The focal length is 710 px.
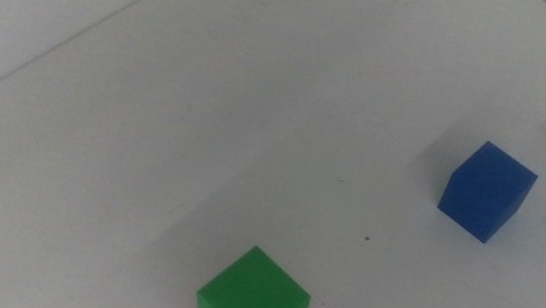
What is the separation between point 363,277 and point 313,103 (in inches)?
7.59

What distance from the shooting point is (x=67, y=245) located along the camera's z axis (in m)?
0.582

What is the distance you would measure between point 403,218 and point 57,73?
353 millimetres

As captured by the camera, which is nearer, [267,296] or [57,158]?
[267,296]

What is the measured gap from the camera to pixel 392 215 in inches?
23.82

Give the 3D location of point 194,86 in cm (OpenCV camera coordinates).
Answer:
(-7.4, -6.4, 69.5)

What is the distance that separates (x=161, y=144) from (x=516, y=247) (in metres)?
0.322

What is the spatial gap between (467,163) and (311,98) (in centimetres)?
17.7

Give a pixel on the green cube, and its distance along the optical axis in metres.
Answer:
[253, 300], 0.422 metres

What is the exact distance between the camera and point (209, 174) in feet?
2.066

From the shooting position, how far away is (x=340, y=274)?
1.863 ft

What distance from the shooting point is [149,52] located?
0.721 m

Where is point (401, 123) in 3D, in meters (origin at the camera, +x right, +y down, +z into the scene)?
(0.121, -0.028, 0.672)

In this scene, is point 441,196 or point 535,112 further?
point 535,112

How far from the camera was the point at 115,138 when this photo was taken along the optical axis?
2.140 ft

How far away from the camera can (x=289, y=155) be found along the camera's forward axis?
0.646m

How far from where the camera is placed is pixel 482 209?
0.569 m

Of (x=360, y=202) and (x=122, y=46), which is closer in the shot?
(x=360, y=202)
